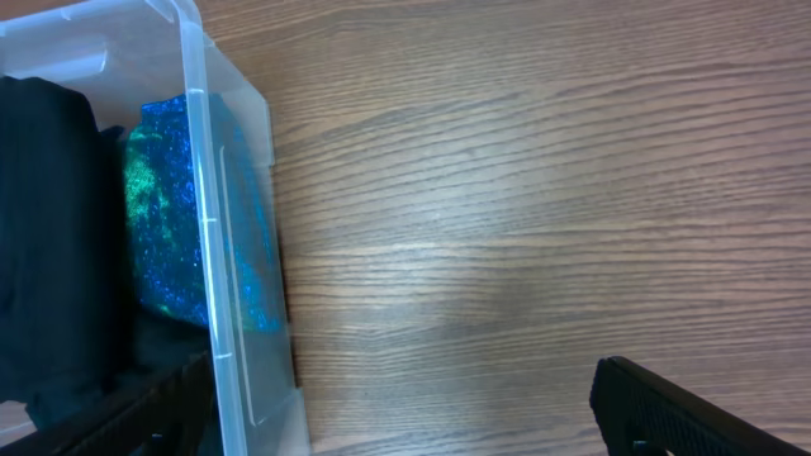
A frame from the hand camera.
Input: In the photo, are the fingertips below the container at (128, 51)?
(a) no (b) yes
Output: (b)
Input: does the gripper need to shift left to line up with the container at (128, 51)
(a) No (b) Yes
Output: (b)
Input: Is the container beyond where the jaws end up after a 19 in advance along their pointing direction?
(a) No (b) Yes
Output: (a)
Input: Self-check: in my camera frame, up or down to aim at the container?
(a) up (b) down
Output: (a)
